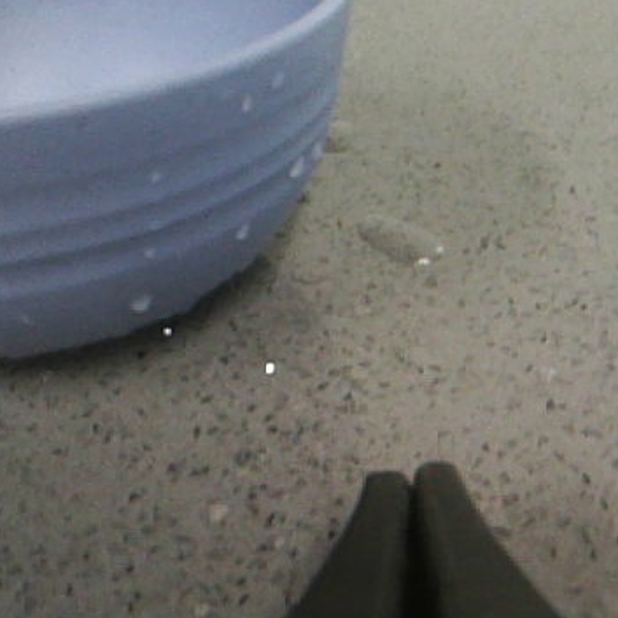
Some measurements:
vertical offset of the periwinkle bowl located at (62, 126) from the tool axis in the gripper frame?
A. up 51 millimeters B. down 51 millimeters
A. up 51 millimeters
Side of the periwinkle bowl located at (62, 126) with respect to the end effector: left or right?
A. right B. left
B. left
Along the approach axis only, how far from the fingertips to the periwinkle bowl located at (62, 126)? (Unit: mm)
22 millimeters
